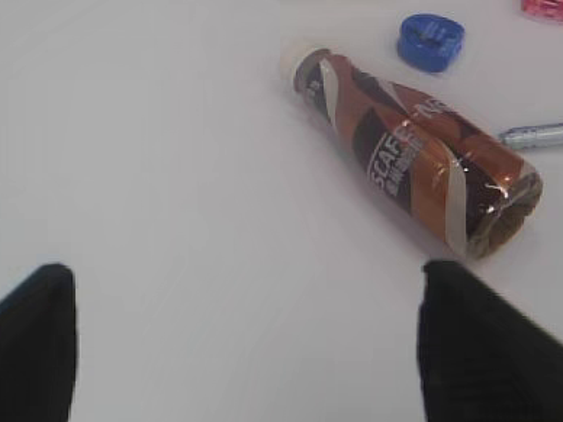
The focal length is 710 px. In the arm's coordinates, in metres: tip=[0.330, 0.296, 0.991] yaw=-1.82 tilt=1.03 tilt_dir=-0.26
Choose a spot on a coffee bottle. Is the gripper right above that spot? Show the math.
Coffee bottle: pixel (414, 147)
Where the gripper would land: below the image
Error right in the image ≈ 0.090 m
Error up in the image ≈ 0.167 m
Image right, in the arm's axes = (cos(yaw), sin(yaw)) = (cos(-1.82), sin(-1.82)) = (-0.247, -0.969)
Image up, in the arm's axes = (-sin(yaw), cos(yaw)) = (0.969, -0.247)
Move = error right × image right + error up × image up = 0.090 × (-0.247, -0.969) + 0.167 × (0.969, -0.247) = (0.140, -0.128) m
Goal = tip + move = (0.330, 0.296) + (0.140, -0.128) = (0.470, 0.168) m
Distance to move = √(0.140² + (-0.128)²) = 0.190 m
Lined up (within 0.02 m)? 0.190 ≥ 0.02, so no
